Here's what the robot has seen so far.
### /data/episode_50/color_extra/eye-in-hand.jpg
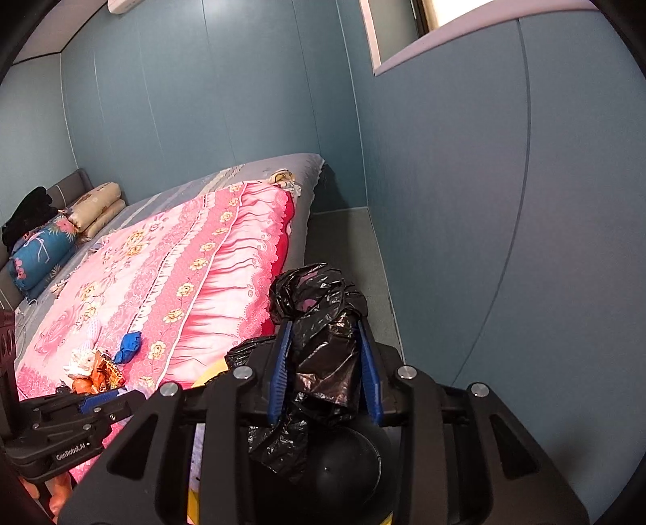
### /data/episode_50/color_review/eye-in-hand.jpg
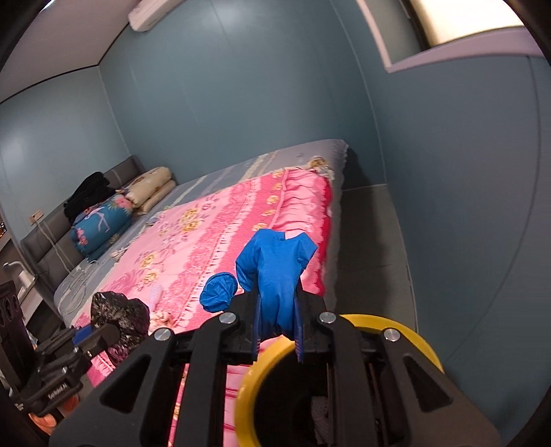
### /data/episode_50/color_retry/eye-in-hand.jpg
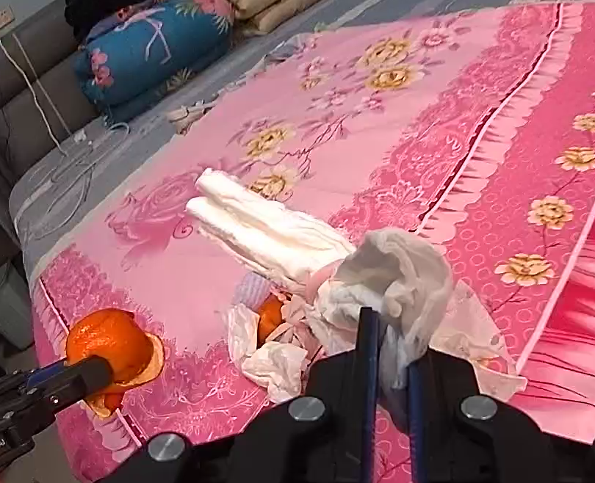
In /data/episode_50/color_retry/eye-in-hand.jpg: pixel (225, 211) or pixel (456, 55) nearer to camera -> Pixel (225, 211)
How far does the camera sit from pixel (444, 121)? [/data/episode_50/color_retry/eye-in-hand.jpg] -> 24.0 inches
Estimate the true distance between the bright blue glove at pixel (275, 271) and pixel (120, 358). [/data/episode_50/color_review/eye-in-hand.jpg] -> 7.1 inches
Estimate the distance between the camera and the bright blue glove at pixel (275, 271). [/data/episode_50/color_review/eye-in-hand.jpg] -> 4.1 inches
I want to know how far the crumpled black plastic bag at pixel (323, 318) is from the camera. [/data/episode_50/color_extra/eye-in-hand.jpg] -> 4.4 inches
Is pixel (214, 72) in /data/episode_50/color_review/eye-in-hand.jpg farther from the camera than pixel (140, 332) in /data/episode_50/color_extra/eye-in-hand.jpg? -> Yes
